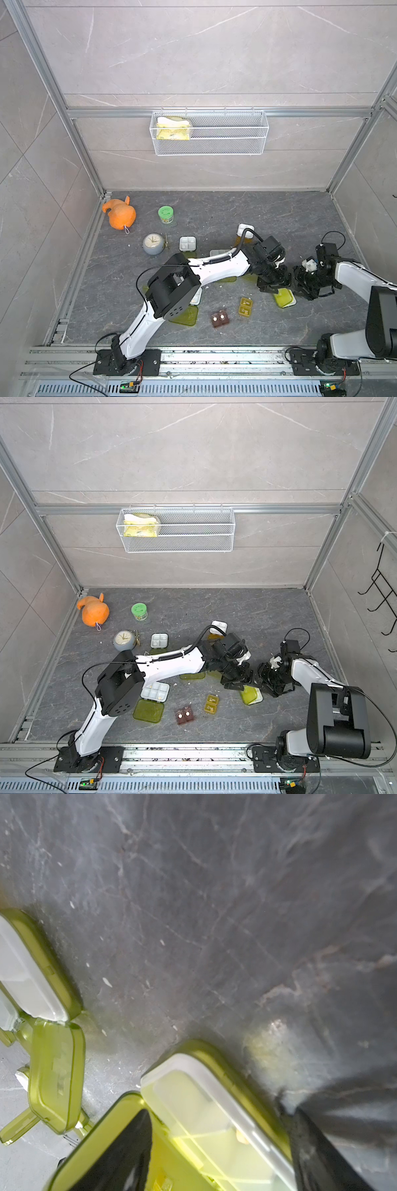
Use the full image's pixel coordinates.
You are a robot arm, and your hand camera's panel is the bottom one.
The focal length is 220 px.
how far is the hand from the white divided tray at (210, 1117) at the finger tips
About 0.010 m.
